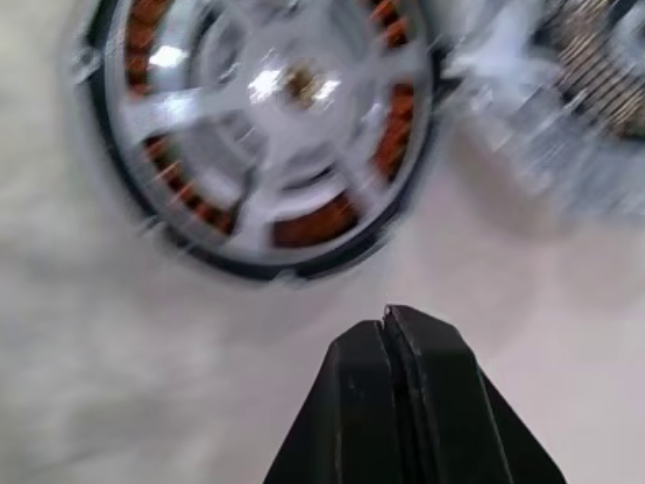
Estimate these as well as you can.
Q1. At what distance from the camera does the motor housing at <304, 225> appear in inches? Just the number.
A1. 6.3

Q2. what is distance of the surface at <353, 163> to the camera
[inches] Just the number.
A2. 6.4

Q3. Estimate how far from the lens the spoked rotor at <279, 77> is. [inches] Just the number.
A3. 6.0

Q4. What's the length of the vector from the surface at <210, 187> to the surface at <253, 89> in inches? Just the number.
A4. 1.0

Q5. does the surface at <271, 125> sit further than 10 inches away from the lens
(Y/N)
A5. N.

Q6. Camera-to-surface at <94, 317> range in inches? Just the number.
A6. 6.5

Q7. Range to the surface at <335, 342> in inches? Just the number.
A7. 3.3

